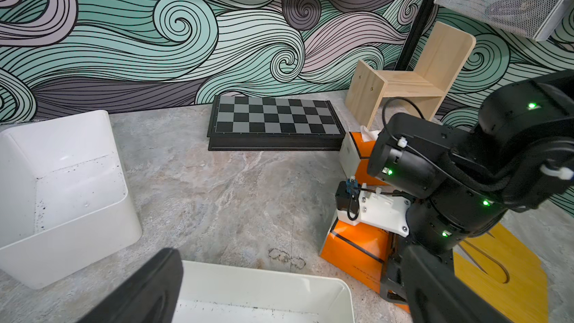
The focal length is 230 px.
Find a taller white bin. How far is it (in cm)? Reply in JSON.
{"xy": [55, 196], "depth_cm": 37.1}
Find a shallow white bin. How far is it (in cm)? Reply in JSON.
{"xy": [262, 278], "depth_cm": 25.2}
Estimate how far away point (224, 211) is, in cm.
39.6
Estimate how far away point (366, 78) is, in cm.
61.6
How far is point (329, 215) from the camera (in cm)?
41.9
